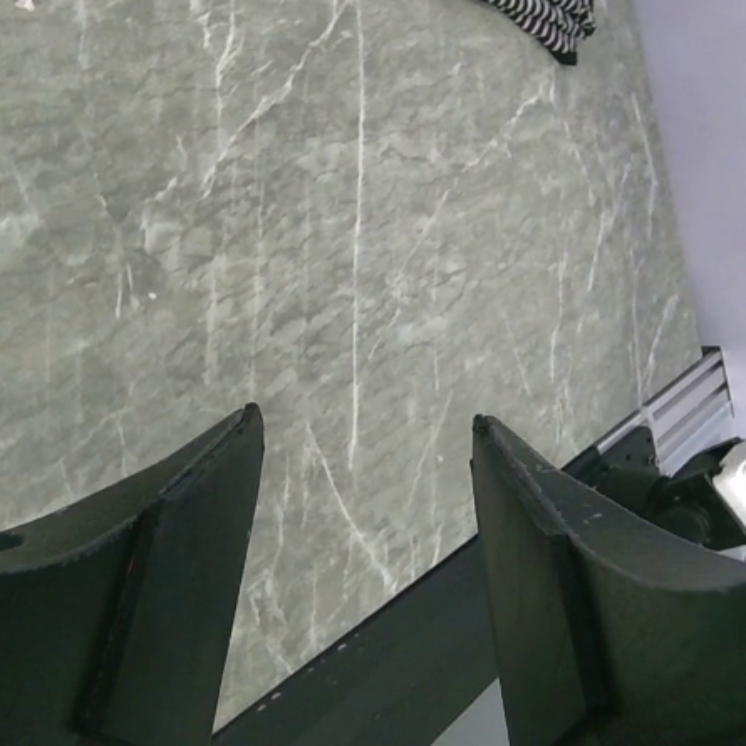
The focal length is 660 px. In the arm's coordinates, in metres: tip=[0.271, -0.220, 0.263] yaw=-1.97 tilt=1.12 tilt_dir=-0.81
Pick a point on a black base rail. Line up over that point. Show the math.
Black base rail: at (411, 646)
Where the gripper would land: (77, 410)
Error right in the image ≈ 0.236 m
Error up in the image ≈ -0.172 m
Image right, in the arm's axes = (cos(yaw), sin(yaw)) = (cos(-1.97), sin(-1.97)) = (-0.389, -0.921)
Image up, in the arm's axes = (-sin(yaw), cos(yaw)) = (0.921, -0.389)
Move = error right × image right + error up × image up = 0.236 × (-0.389, -0.921) + (-0.172) × (0.921, -0.389) = (-0.250, -0.150) m
New position = tip + move = (0.271, -0.220) + (-0.250, -0.150) = (0.021, -0.370) m
Length of the move = √((-0.250)² + (-0.150)²) = 0.292 m
Lined up already (within 0.02 m)? 0.292 ≥ 0.02, so no
